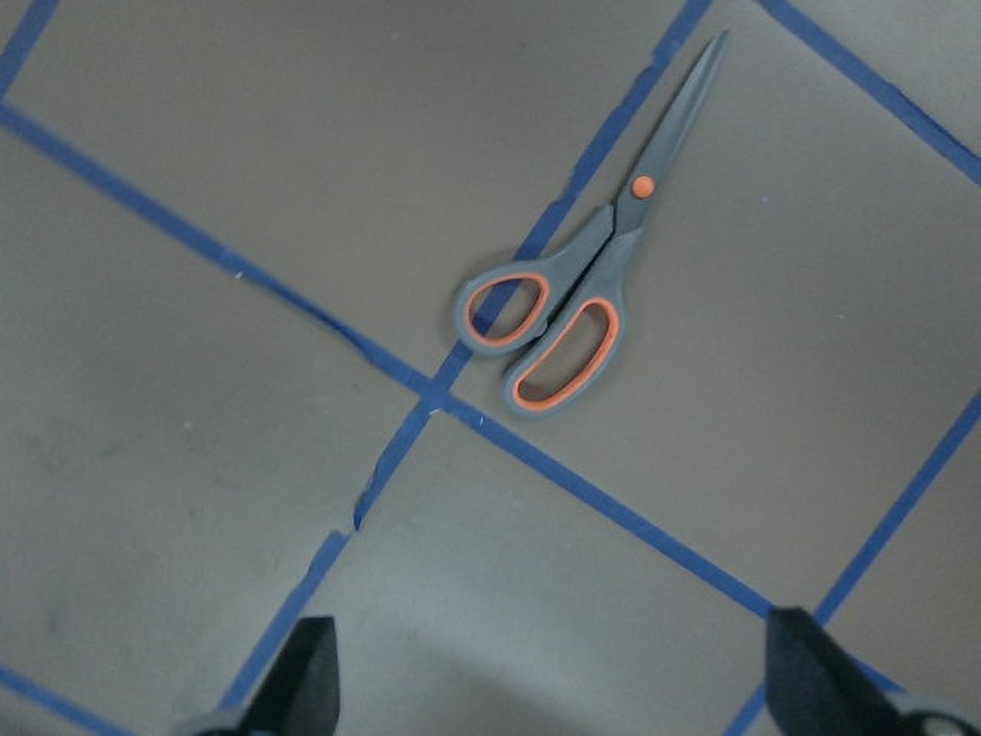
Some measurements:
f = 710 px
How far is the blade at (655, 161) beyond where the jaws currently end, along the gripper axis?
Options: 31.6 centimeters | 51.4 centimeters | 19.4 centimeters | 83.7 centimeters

19.4 centimeters

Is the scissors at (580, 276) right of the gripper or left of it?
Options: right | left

right

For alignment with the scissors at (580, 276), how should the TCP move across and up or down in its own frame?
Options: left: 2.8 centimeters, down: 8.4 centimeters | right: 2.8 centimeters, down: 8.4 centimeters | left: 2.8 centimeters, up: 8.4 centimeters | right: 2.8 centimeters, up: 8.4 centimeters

right: 2.8 centimeters, up: 8.4 centimeters

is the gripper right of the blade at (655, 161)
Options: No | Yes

No

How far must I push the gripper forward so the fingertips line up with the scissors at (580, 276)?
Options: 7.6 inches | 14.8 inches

7.6 inches

